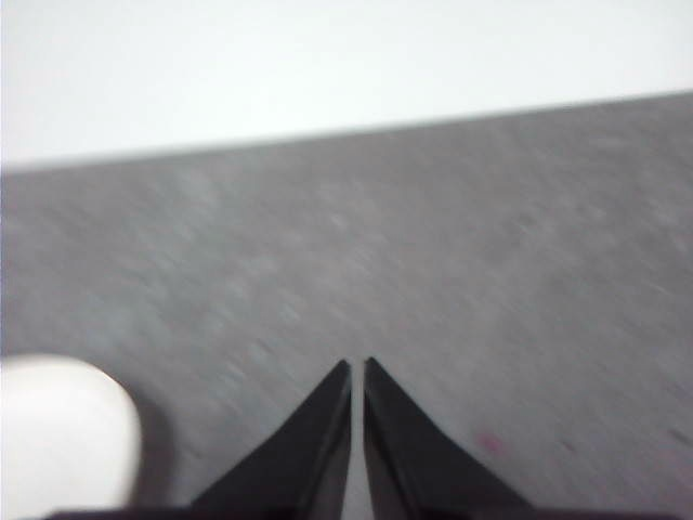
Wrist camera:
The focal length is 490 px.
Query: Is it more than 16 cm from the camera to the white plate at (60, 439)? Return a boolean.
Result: True
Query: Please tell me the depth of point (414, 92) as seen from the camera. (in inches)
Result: Roughly 26.4 in.
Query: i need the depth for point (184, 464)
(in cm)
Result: Roughly 26.0 cm.
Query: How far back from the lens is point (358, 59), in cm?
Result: Roughly 65.1 cm.
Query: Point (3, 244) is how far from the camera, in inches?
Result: Roughly 20.7 in.
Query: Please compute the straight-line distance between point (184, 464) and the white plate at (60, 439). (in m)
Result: Roughly 0.085 m.
